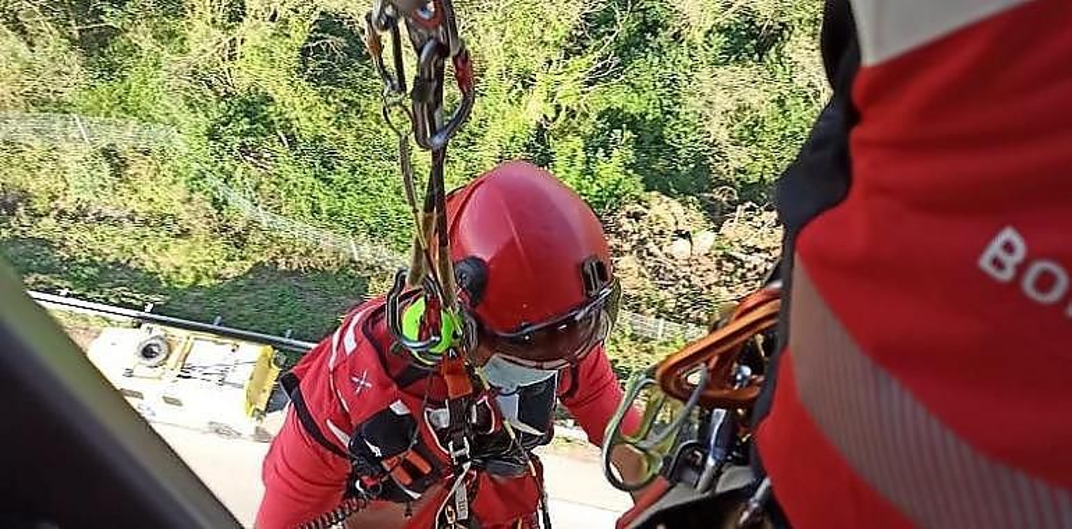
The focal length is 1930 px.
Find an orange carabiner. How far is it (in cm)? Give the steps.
Pixel: (723, 355)
Opposite edges: (681, 398), (780, 290)
Size in the image = √((780 - 681)² + (398 - 290)²) = 147 px
Actual size ≈ 13.2 cm
Distance = focal length × actual size / size in the image = 1930 × 13.2 / 147 = 173.3 cm
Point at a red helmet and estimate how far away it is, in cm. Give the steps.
Pixel: (531, 266)
Opposite edges: (490, 170), (572, 361)
Size in the image = √((572 - 490)² + (361 - 170)²) = 208 px
Actual size ≈ 26.8 cm
Distance = focal length × actual size / size in the image = 1930 × 26.8 / 208 = 248.7 cm
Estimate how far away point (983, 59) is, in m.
1.37
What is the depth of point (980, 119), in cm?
137.7
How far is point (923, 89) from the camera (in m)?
1.39
